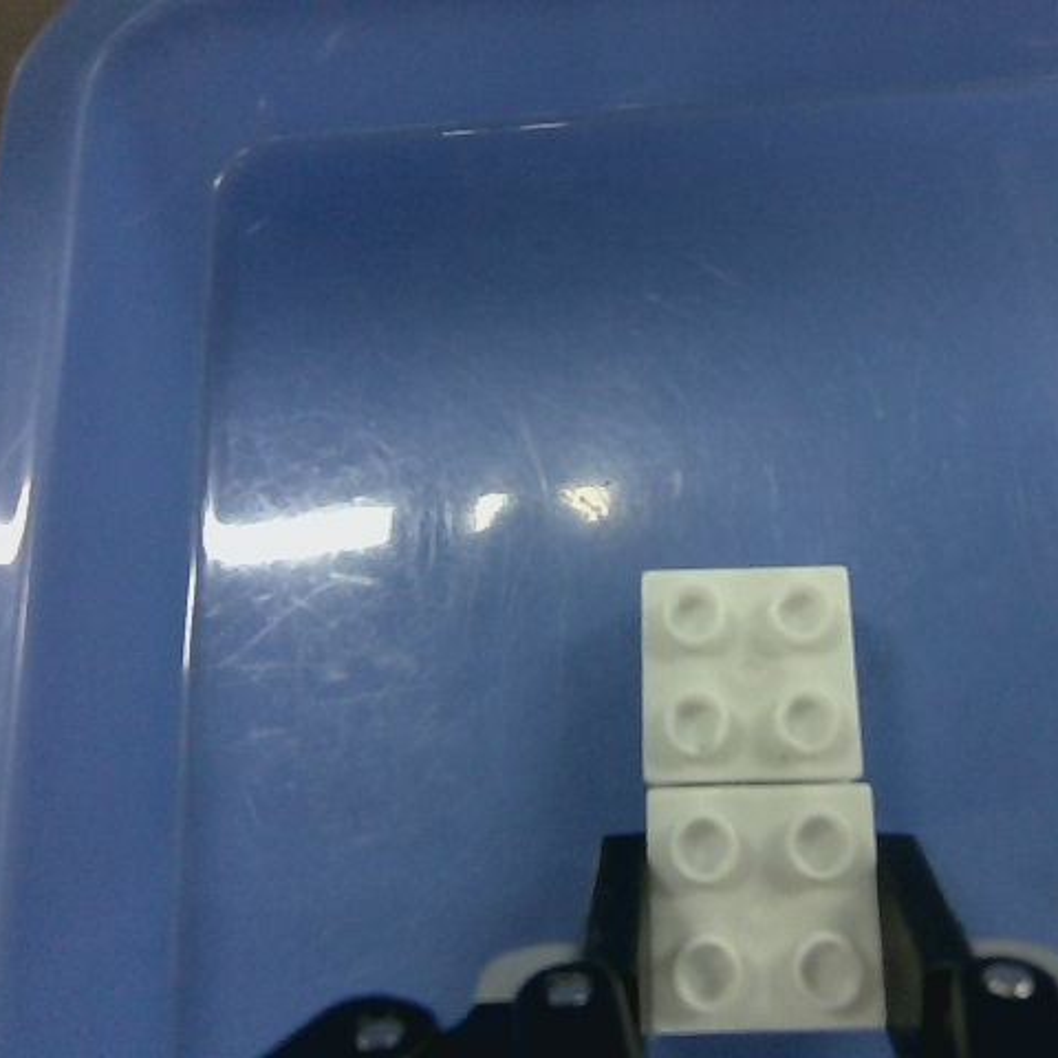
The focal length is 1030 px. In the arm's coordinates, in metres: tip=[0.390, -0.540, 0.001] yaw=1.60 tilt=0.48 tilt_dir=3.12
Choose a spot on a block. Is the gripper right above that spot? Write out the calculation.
Block: pixel (750, 655)
Where the gripper would land: (758, 898)
Error right in the image ≈ -0.001 m
Error up in the image ≈ 0.035 m
Image right, in the arm's axes = (cos(yaw), sin(yaw)) = (cos(1.60), sin(1.60)) = (-0.029, 1.000)
Image up, in the arm's axes = (-sin(yaw), cos(yaw)) = (-1.000, -0.029)
Move = error right · image right + error up · image up = -0.001 · (-0.029, 1.000) + 0.035 · (-1.000, -0.029) = (-0.035, -0.002) m
Goal = tip + move = (0.390, -0.540) + (-0.035, -0.002) = (0.355, -0.542) m
Distance to move = √((-0.035)² + (-0.002)²) = 0.035 m
Lined up (within 0.02 m)? 0.035 ≥ 0.02, so no
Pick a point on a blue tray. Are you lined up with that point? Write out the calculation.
Blue tray: pixel (406, 320)
Where the gripper would land: (758, 898)
Error right in the image ≈ -0.063 m
Error up in the image ≈ 0.107 m
Image right, in the arm's axes = (cos(yaw), sin(yaw)) = (cos(1.60), sin(1.60)) = (-0.029, 1.000)
Image up, in the arm's axes = (-sin(yaw), cos(yaw)) = (-1.000, -0.029)
Move = error right · image right + error up · image up = -0.063 · (-0.029, 1.000) + 0.107 · (-1.000, -0.029) = (-0.105, -0.066) m
Goal = tip + move = (0.390, -0.540) + (-0.105, -0.066) = (0.285, -0.606) m
Distance to move = √((-0.105)² + (-0.066)²) = 0.124 m
Lined up (within 0.02 m)? 0.124 ≥ 0.02, so no
